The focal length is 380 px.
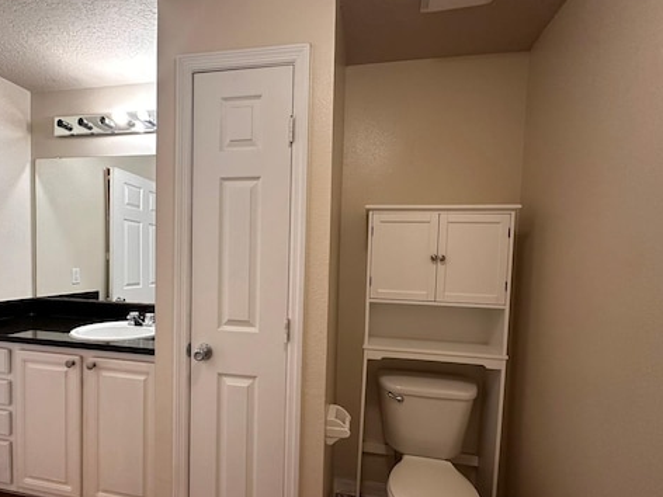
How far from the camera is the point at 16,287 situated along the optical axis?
2223mm

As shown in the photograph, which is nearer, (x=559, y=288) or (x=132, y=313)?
(x=559, y=288)

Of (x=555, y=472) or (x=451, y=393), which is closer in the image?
(x=555, y=472)

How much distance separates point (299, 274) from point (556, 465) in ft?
4.11

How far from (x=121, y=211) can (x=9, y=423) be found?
1.28 m

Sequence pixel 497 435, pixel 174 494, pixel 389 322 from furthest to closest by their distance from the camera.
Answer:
pixel 389 322, pixel 497 435, pixel 174 494

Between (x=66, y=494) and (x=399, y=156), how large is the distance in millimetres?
2417

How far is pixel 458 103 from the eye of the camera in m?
2.08

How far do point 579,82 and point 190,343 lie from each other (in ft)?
5.93

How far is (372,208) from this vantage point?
1825 millimetres

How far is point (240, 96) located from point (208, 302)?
0.82m

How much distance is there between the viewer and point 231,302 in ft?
4.82

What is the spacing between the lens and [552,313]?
1.65 meters

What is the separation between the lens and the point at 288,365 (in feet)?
4.68

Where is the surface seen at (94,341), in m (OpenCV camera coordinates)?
(-1.13, 0.44, 1.66)

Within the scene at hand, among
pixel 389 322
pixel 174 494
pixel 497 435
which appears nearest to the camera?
pixel 174 494

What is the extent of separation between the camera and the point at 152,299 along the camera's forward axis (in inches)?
87.8

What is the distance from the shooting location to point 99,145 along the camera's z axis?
89.9 inches

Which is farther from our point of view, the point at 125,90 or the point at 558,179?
the point at 125,90

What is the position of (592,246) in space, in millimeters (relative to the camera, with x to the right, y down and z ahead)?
(892, 2, 1417)

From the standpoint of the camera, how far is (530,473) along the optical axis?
5.67 ft

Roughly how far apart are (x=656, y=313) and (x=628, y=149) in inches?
19.7

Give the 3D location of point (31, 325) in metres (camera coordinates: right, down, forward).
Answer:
(-1.77, 0.45, 2.03)
